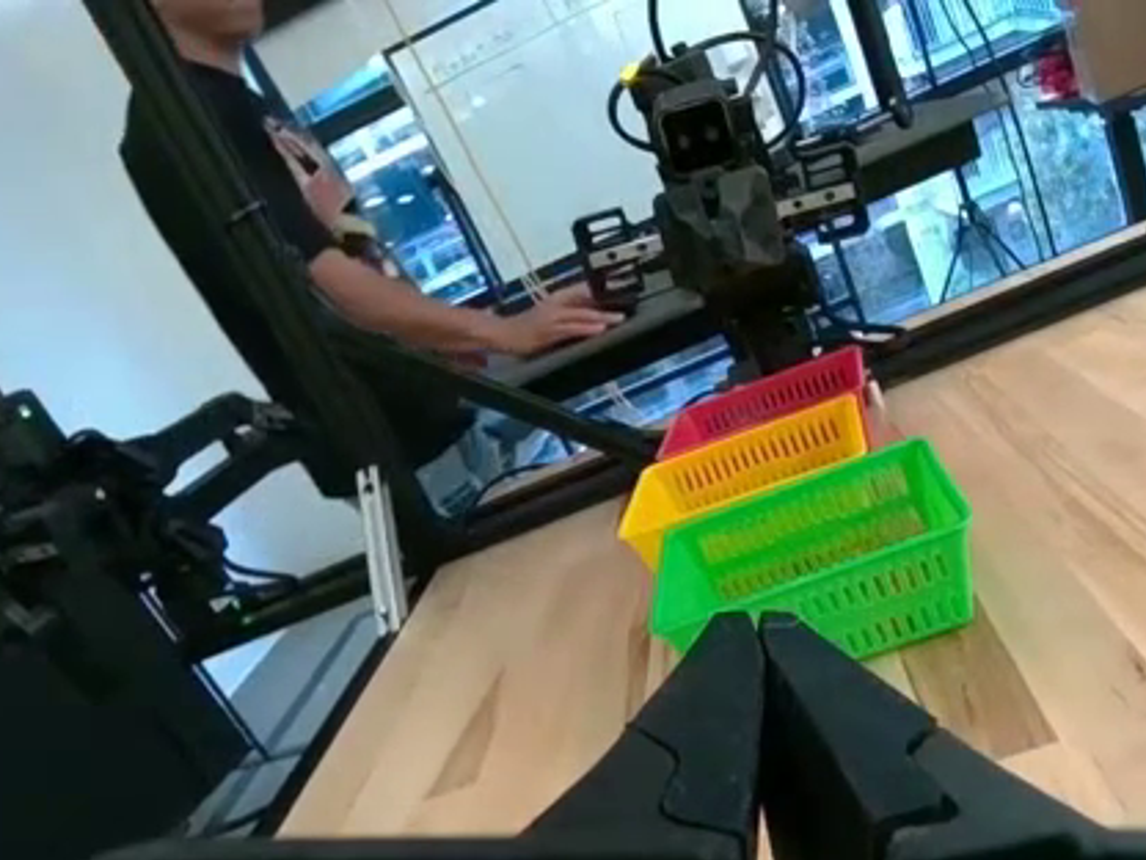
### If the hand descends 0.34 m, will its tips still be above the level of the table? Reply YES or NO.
NO

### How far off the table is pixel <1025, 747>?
About 0.000 m

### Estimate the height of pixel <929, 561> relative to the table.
About 0.044 m

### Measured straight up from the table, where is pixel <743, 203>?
About 0.192 m

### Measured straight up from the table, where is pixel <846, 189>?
About 0.171 m

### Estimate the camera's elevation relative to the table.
About 0.249 m

